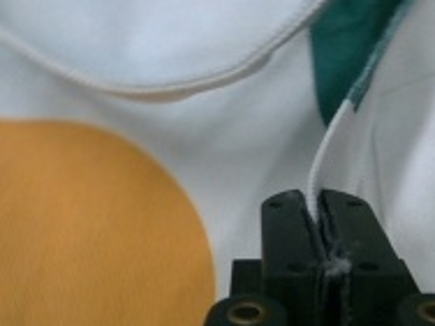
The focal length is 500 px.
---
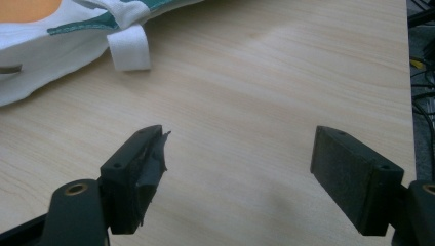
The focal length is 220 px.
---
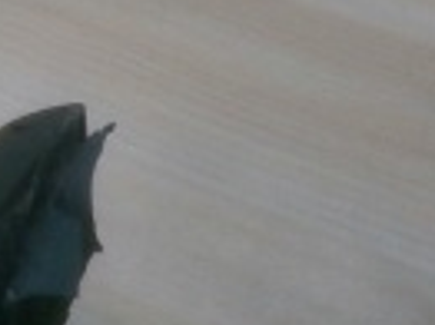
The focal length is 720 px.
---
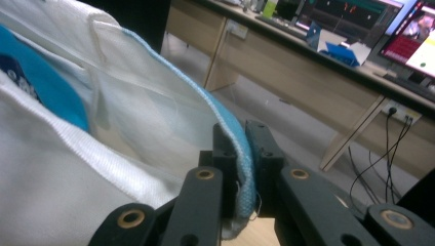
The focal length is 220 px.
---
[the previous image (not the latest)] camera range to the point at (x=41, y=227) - 84 millimetres.
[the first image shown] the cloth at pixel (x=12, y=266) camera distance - 153 millimetres.
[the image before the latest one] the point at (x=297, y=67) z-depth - 187 millimetres.
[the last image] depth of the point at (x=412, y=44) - 1528 millimetres.
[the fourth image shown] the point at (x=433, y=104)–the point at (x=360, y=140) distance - 432 millimetres.
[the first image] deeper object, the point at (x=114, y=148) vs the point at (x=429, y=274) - The point at (x=114, y=148).
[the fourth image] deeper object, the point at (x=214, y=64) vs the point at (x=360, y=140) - The point at (x=214, y=64).
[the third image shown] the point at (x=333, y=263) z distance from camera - 166 millimetres.
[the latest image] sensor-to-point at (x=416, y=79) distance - 1594 millimetres.
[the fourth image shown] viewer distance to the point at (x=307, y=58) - 1464 millimetres.
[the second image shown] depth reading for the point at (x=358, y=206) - 73 millimetres.
